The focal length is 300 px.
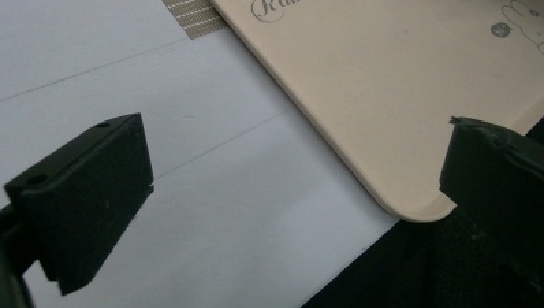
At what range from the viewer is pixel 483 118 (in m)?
0.248

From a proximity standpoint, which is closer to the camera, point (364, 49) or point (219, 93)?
point (219, 93)

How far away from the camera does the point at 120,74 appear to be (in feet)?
0.669

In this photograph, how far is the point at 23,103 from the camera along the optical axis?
0.595ft

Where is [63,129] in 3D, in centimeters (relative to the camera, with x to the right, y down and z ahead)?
(-12.5, -1.5, 17.9)

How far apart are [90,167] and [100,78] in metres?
0.163

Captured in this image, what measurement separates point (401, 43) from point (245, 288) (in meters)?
0.246

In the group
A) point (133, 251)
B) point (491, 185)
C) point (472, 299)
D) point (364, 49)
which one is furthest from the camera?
point (364, 49)

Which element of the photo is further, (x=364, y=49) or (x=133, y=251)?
(x=364, y=49)

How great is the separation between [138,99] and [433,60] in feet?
0.827

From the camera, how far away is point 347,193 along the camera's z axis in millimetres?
197

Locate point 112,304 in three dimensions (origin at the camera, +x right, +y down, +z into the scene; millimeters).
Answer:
(-78, 73, 145)

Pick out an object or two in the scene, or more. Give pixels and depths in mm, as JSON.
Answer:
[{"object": "tray", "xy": [409, 126], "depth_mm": 229}]

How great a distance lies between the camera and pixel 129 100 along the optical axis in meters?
0.196

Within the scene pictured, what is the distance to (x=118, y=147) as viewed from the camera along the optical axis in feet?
0.242

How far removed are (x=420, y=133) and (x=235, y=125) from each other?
0.466 feet

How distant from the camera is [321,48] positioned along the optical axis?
0.814ft

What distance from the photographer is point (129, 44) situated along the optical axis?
21.6 cm
